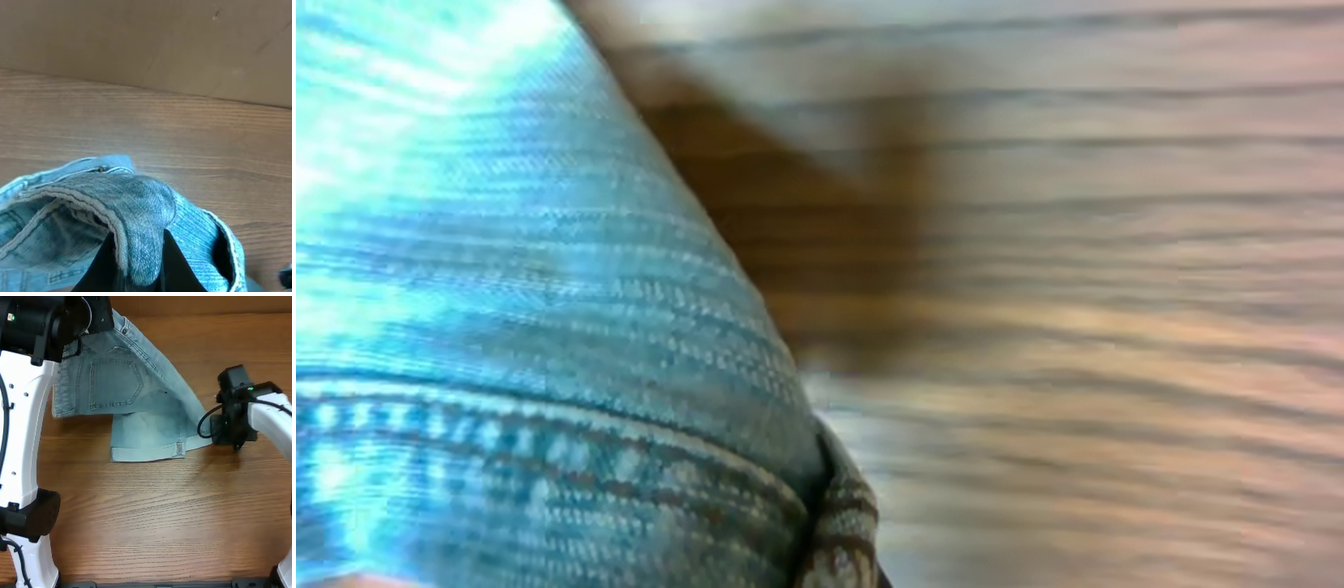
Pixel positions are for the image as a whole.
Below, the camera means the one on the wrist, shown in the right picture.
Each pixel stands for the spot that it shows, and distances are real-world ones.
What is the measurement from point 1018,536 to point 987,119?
79 millimetres

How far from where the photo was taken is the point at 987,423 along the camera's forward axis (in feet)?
0.39

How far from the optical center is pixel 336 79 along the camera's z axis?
0.343ft

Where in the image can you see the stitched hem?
[561, 493]

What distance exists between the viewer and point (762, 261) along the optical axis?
0.11 m

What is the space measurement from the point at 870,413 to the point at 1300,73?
0.281 feet

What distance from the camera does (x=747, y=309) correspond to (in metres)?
0.11

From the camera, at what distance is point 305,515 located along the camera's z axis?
119mm

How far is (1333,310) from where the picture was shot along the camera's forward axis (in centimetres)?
11.1

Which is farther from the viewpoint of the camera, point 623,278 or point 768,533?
point 623,278

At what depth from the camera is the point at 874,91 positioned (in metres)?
0.10

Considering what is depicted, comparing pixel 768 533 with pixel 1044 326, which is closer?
pixel 768 533

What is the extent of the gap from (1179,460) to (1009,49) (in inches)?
3.19

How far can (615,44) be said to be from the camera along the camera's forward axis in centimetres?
9.9

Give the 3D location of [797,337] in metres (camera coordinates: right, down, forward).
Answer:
(-0.004, 0.008, 0.113)

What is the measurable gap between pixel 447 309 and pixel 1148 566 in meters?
0.14

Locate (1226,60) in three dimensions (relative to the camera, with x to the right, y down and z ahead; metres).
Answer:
(0.061, -0.035, 0.099)
